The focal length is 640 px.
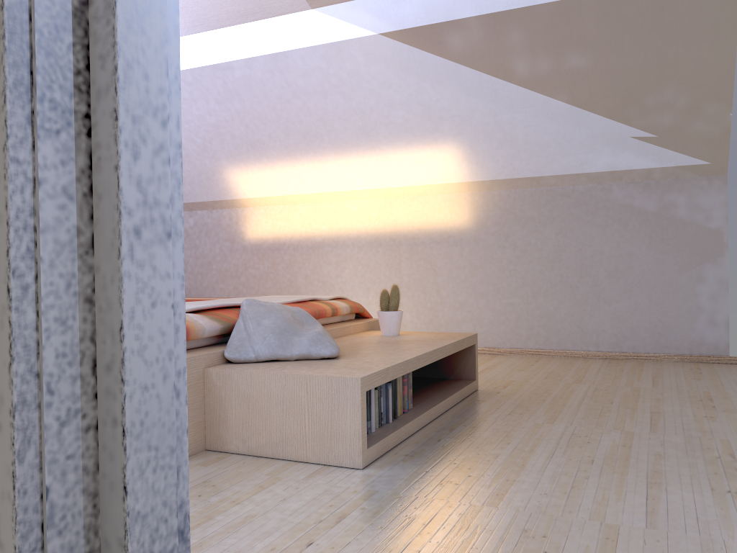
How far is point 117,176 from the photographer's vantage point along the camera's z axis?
601mm

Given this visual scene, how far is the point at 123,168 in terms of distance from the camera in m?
0.61

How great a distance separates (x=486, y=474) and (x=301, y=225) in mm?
3762

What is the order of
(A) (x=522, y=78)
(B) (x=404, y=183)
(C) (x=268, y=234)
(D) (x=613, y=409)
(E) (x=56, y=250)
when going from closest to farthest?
(E) (x=56, y=250), (D) (x=613, y=409), (A) (x=522, y=78), (B) (x=404, y=183), (C) (x=268, y=234)

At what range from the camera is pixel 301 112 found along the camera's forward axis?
483cm

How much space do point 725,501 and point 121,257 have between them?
1.82 m

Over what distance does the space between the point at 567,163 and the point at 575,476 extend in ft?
9.63

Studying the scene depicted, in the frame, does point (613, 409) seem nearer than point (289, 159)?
Yes

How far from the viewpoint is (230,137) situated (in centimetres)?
521

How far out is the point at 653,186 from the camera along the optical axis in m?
4.36

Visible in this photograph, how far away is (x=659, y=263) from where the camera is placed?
4.36 m

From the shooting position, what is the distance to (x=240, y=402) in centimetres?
231

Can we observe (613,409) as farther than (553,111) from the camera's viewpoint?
No

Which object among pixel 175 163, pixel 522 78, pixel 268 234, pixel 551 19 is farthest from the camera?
pixel 268 234

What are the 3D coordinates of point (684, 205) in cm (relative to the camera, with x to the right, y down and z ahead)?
(212, -48, 429)

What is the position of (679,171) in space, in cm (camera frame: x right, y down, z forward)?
(208, -70, 426)

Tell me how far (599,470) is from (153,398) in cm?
179

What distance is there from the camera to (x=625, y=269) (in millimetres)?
4447

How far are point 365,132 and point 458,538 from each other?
3.66m

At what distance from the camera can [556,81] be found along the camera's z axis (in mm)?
4071

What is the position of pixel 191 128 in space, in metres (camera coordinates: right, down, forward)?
(-1.46, -1.22, 5.27)

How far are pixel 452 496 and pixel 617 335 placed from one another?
9.95ft
